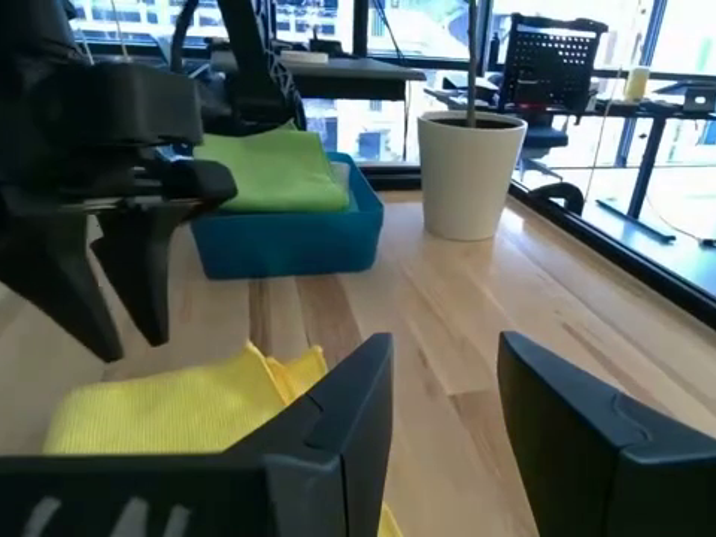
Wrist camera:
Imagine someone sliding the yellow towel at pixel (185, 410) over to the white pot at pixel (467, 155). Right or left, in the image?
Right

Image-space vertical direction needed to move the yellow towel at pixel (185, 410) onto the green towel at pixel (275, 161): up or down?
Up

Please say whether the green towel at pixel (275, 161) appears left or right of the white pot at pixel (467, 155) in the photo.
Left

Is the white pot at pixel (467, 155) narrow enough to fit between gripper fingers opened all the way to 20cm? Write 1 for yes and 0 for no.
1

Thinking about the white pot at pixel (467, 155), would the yellow towel at pixel (185, 410) need to go farther away from the camera or closer to the camera to end up in the same spot?
Farther

